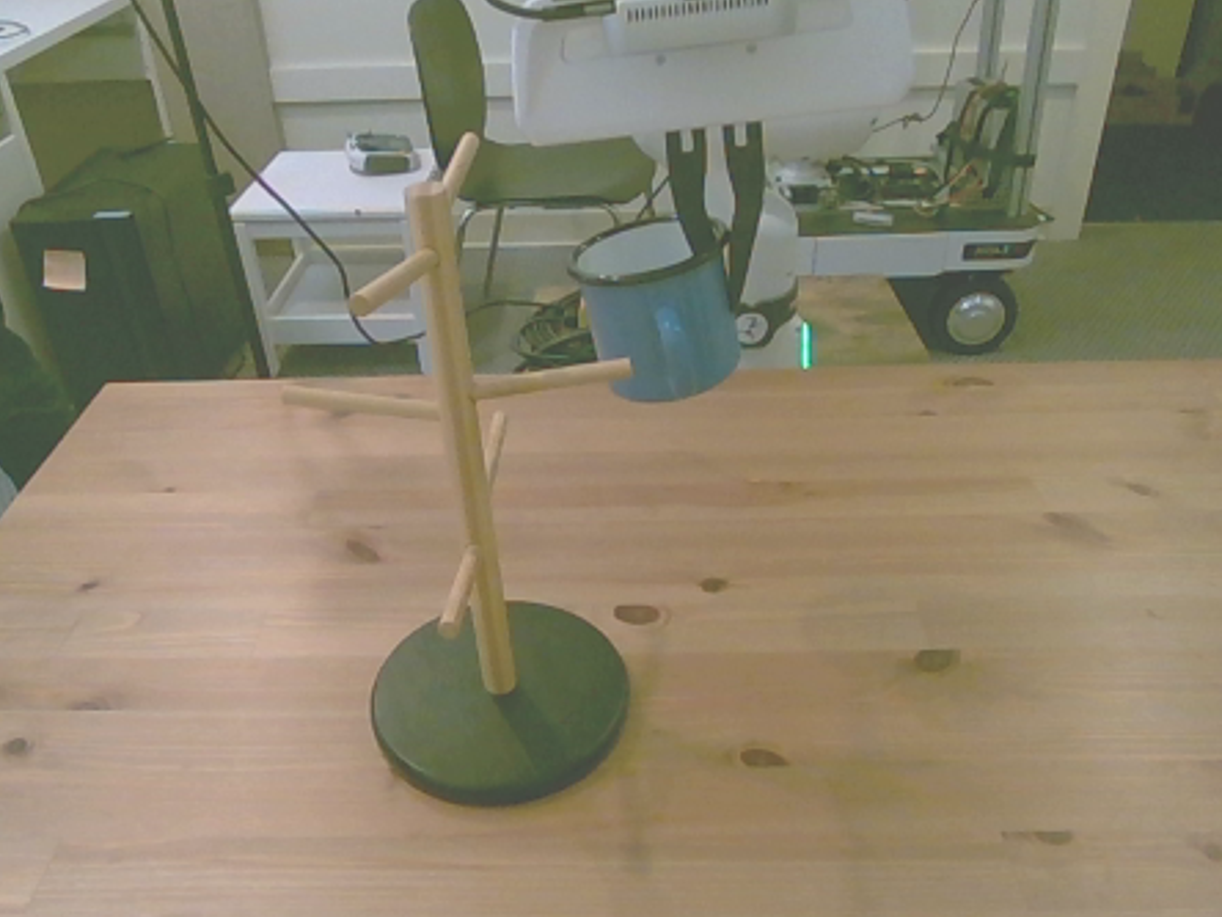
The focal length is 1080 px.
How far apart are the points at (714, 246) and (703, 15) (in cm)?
11.6
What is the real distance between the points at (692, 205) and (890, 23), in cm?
12.9
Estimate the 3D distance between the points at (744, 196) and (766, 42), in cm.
7.7
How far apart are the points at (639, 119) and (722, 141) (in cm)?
4.4
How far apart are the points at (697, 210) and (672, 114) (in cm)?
5.2
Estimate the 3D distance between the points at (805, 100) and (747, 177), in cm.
4.8
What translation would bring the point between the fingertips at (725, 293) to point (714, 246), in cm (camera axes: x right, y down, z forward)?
-0.9, -2.2, -2.1
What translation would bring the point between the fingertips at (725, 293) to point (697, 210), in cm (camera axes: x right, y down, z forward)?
-1.8, -4.0, -2.8
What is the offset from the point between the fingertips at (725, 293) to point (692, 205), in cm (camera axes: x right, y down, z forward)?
-2.1, -4.2, -2.8
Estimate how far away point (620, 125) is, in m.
0.555
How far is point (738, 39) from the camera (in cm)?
53.0
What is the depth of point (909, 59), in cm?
52.4
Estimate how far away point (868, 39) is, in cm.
52.2
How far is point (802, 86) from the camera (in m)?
0.535
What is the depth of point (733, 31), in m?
0.531
